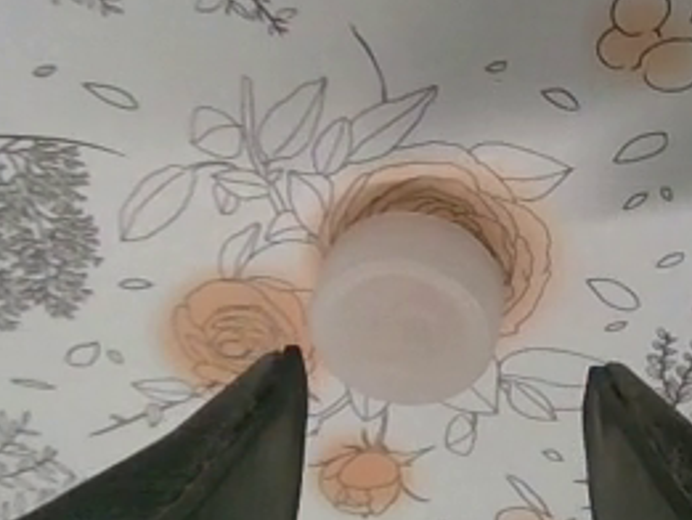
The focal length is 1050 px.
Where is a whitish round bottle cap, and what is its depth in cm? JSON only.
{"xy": [406, 309], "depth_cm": 16.7}
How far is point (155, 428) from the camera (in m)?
0.209
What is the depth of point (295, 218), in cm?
17.8
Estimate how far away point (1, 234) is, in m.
0.187
